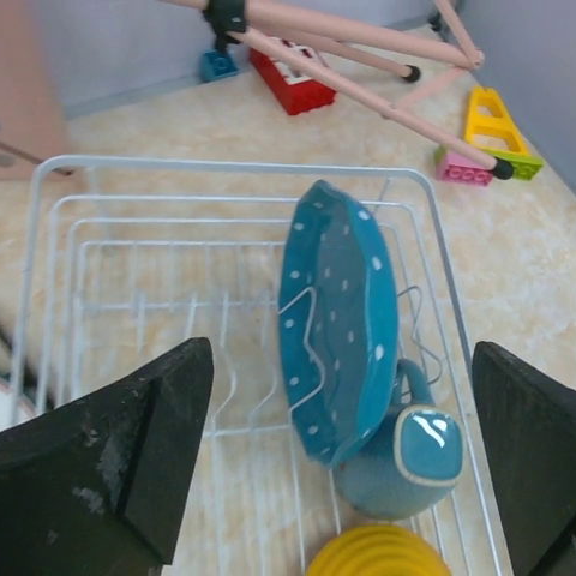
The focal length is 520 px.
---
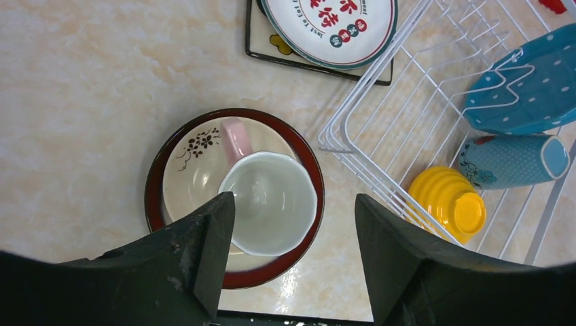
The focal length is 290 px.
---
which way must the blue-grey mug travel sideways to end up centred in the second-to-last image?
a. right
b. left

b. left

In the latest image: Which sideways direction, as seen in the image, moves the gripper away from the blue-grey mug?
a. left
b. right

a. left

